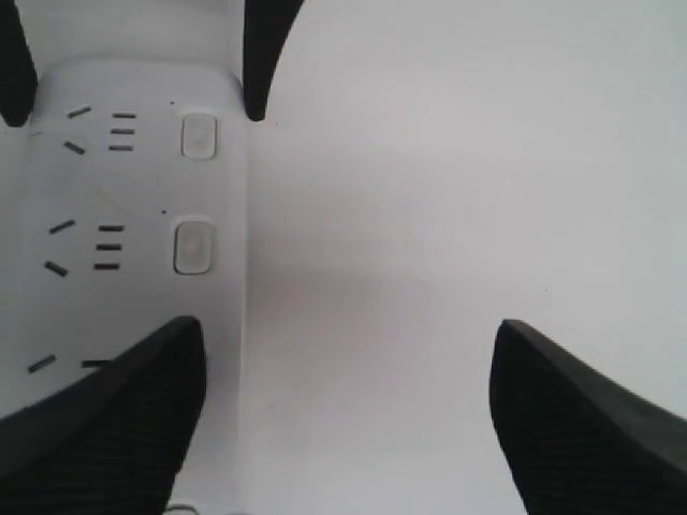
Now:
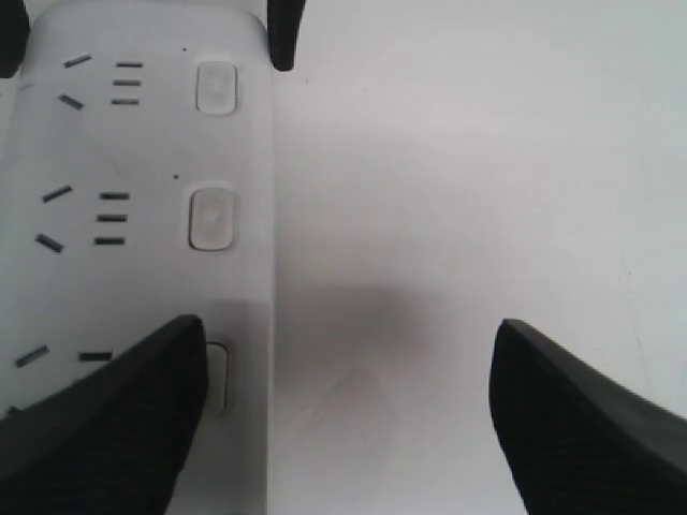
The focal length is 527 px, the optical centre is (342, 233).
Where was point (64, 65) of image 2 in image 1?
[68, 116]
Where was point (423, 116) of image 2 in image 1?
[377, 157]
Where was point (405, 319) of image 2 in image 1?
[358, 330]
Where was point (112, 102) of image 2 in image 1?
[109, 148]
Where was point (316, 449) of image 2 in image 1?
[280, 439]
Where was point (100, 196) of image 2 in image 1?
[99, 229]
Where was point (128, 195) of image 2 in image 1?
[122, 227]
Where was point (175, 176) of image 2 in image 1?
[163, 211]
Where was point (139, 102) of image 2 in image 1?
[132, 148]
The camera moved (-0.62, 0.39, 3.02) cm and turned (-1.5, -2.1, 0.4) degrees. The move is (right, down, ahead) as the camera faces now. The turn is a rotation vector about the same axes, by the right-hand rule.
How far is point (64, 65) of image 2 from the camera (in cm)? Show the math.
In image 1: (68, 116)
Lens distortion: small
Corrected for the turn = (68, 116) rotated by (1.5, 2.1, -0.4) degrees = (90, 106)
Parallax in y = 106 - 65 = 41 px
Pixels from centre = 106 - 233 = -127 px
Depth = (focal length × move down - pixels from centre × move ahead) / parallax = (527 × 0.39 - (-127) × 3.02) / 41 = (205.53 - (-383.54)) / 41 = 589.07 / 41 = 14.4 cm
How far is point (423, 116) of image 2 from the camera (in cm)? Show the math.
In image 1: (377, 157)
Lens distortion: small
Corrected for the turn = (377, 157) rotated by (1.5, 2.1, -0.4) degrees = (396, 142)
Parallax in x = 396 - 423 = -27 px
Pixels from centre = 396 - 342 = 54 px
Depth = (focal length × move right - pixels from centre × move ahead) / parallax = (527 × (-0.62) - 54 × 3.02) / (-27) = (-326.74 - 163.08) / (-27) = -489.82 / (-27) = 18.1 cm
